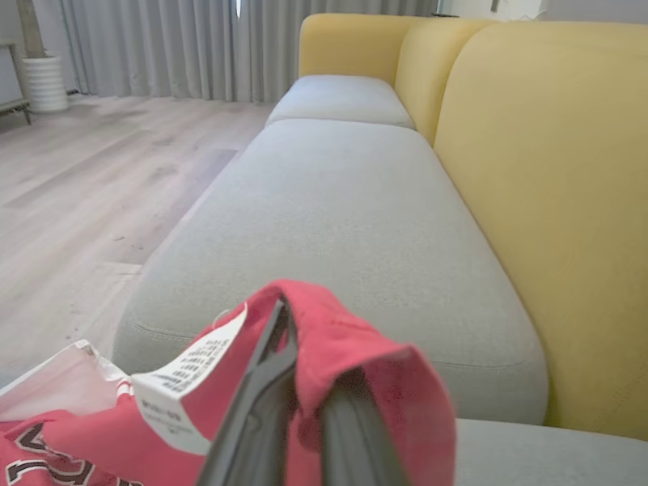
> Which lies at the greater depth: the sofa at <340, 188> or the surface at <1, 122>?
the surface at <1, 122>
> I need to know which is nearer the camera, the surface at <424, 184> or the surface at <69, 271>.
the surface at <424, 184>
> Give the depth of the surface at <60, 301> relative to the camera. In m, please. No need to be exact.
around 1.01 metres
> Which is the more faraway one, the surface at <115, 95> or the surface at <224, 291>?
the surface at <115, 95>
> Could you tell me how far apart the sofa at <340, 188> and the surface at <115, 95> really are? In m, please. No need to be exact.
around 3.42 metres
